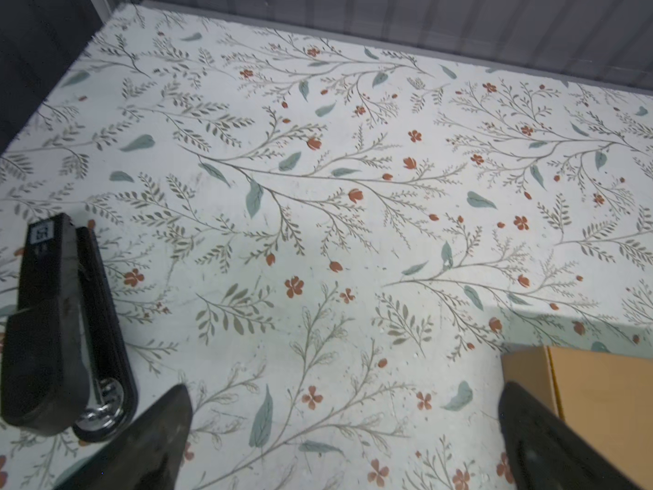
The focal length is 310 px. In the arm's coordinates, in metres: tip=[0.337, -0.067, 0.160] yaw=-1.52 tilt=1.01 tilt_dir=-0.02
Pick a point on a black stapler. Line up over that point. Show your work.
Black stapler: pixel (59, 325)
Spot straight below the gripper: (318, 415)
Gap right in the picture ≈ -0.151 m
Gap up in the picture ≈ 0.041 m
Picture right, in the arm's axes = (cos(yaw), sin(yaw)) = (cos(-1.52), sin(-1.52)) = (0.051, -0.999)
Picture up, in the arm's axes = (-sin(yaw), cos(yaw)) = (0.999, 0.051)
Move = gap right × picture right + gap up × picture up = -0.151 × (0.051, -0.999) + 0.041 × (0.999, 0.051) = (0.033, 0.153) m
Goal = tip + move = (0.337, -0.067) + (0.033, 0.153) = (0.370, 0.086) m
Distance to move = √(0.033² + 0.153²) = 0.157 m
Already lined up (within 0.02 m)? 0.157 ≥ 0.02, so no
